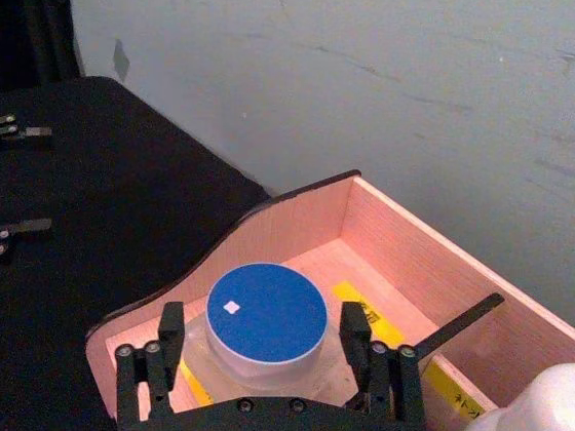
gripper aperture needed for the blue-lidded jar?
[1] 6 centimeters
[2] 4 centimeters
=> 2
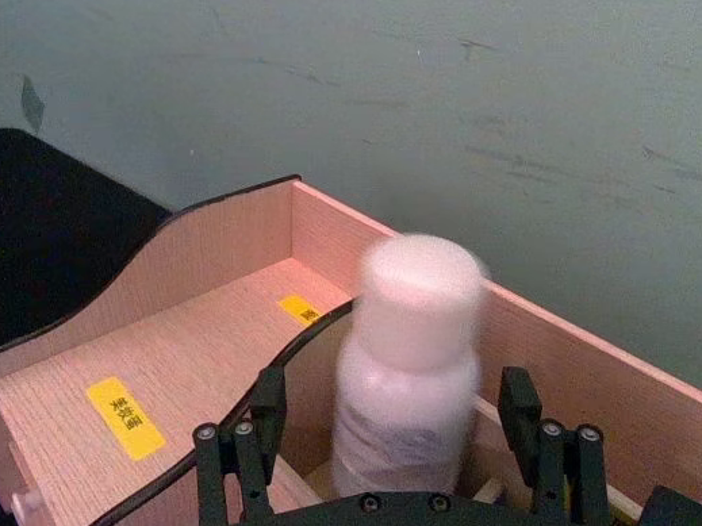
gripper aperture needed for the white cap?
[1] 2 centimeters
[2] 6 centimeters
[3] 3 centimeters
=> 3
